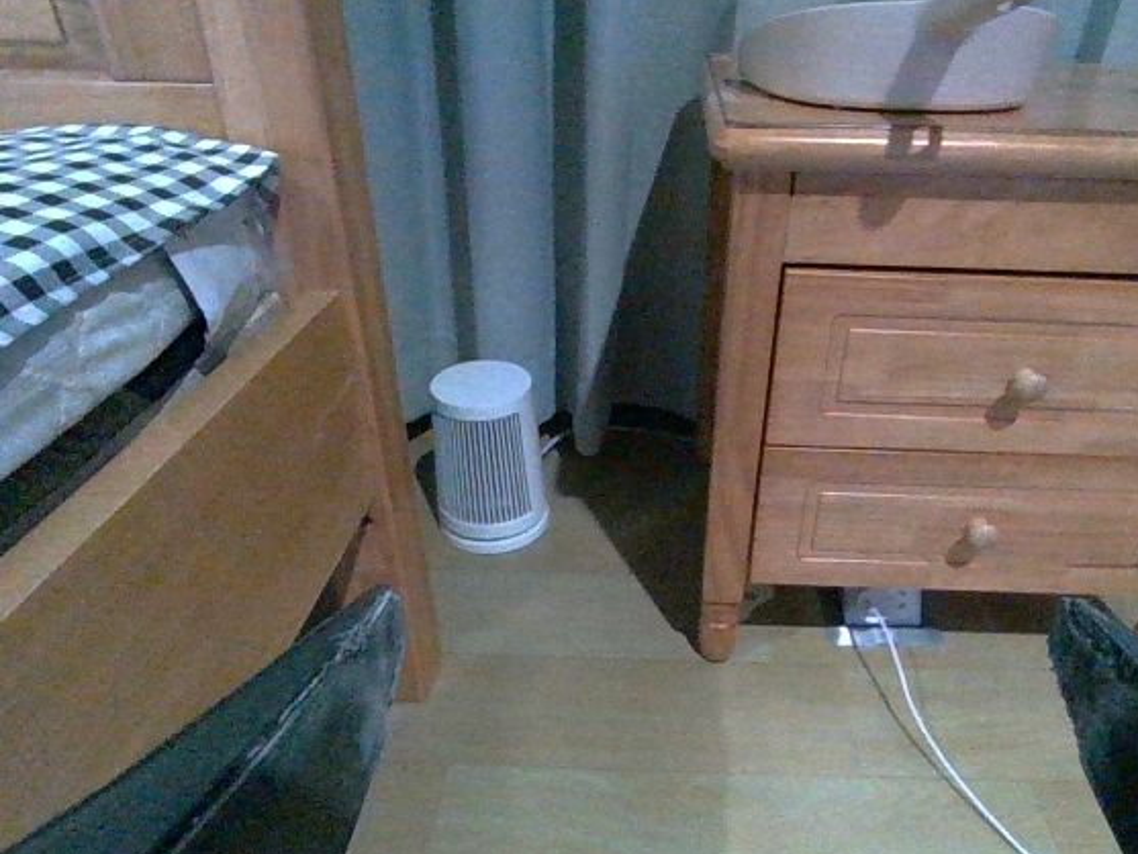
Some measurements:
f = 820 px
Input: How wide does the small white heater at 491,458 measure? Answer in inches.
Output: 4.7
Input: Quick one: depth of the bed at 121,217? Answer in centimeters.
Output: 36.6
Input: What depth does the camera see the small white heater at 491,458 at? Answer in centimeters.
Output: 88.7
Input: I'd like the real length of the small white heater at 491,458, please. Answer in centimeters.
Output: 22.3
